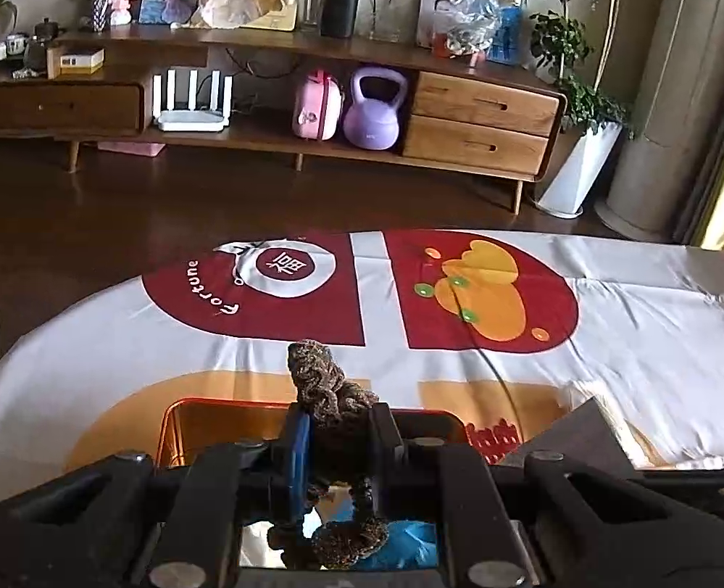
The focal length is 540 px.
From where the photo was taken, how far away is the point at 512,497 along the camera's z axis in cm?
9.3

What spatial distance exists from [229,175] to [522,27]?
3.877 ft

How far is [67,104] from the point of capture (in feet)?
4.791

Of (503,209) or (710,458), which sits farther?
(503,209)

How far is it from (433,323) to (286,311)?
0.451 ft

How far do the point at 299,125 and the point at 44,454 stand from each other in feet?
4.834

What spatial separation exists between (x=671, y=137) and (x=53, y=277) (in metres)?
2.037

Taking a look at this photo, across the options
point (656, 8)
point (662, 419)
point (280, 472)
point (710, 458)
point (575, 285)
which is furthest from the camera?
point (656, 8)

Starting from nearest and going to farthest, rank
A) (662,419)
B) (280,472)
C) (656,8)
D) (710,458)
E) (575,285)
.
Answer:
(280,472)
(710,458)
(662,419)
(575,285)
(656,8)

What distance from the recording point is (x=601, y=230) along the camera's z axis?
1.925m

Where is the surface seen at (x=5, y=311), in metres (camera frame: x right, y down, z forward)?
(-0.838, 0.044, 1.083)

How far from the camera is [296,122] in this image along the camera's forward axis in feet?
5.394

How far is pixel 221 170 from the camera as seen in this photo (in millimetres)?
1787

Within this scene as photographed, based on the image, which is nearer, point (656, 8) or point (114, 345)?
point (114, 345)

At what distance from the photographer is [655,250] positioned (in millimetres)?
740

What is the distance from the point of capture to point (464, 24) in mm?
1593

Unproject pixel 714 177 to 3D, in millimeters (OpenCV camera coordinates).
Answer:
(1280, -411, 1631)

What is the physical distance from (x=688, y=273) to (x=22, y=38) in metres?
2.016

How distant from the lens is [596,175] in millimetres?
1886

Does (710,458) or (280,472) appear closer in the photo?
(280,472)

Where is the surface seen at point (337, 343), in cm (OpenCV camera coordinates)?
(-2.1, 4.2, 46.3)

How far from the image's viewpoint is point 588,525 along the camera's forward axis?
0.222 ft

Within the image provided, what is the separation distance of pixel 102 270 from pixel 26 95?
71.9cm
